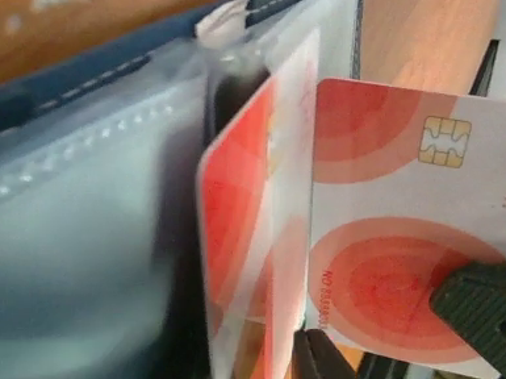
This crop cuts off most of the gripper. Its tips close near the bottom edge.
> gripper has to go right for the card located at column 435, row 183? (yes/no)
yes
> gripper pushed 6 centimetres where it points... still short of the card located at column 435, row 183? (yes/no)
no
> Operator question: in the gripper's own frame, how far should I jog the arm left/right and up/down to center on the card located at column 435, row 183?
right: 3.8 centimetres, up: 2.4 centimetres
